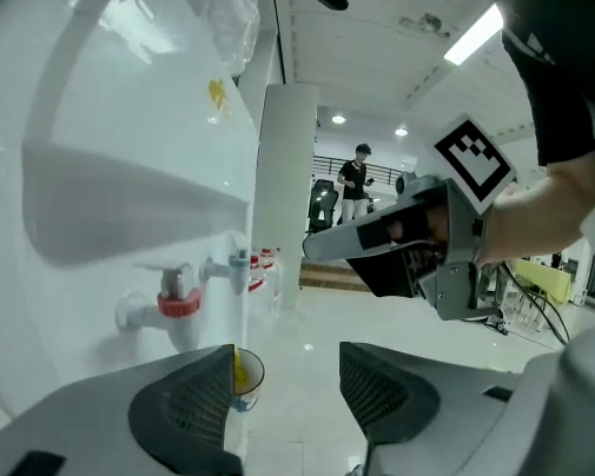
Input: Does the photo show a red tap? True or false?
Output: True
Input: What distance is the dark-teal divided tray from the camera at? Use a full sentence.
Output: I can't answer that: there isn't a dark-teal divided tray in the photo.
